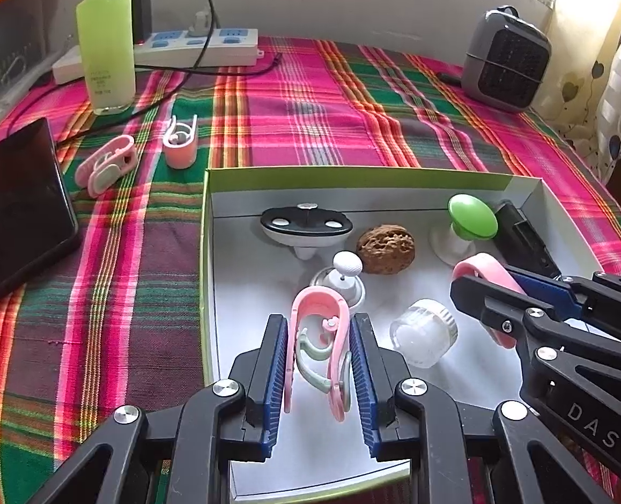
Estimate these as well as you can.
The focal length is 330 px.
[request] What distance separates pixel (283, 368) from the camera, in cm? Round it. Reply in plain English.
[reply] The depth of pixel (283, 368) is 10 cm.
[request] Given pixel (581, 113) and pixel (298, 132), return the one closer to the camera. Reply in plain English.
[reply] When pixel (581, 113) and pixel (298, 132) are compared by distance to the camera, the closer is pixel (298, 132).
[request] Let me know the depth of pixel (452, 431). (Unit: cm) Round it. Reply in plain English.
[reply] The distance between the lens and pixel (452, 431) is 6 cm.
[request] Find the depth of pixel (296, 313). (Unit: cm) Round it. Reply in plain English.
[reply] From where the picture was taken, pixel (296, 313) is about 12 cm away.
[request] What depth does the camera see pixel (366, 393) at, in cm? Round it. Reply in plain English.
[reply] The distance from the camera to pixel (366, 393) is 8 cm.
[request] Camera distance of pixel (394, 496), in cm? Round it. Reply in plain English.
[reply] The range from the camera to pixel (394, 496) is 11 cm.
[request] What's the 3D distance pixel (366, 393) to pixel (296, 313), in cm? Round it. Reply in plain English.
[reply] Between pixel (366, 393) and pixel (296, 313), the distance is 5 cm.
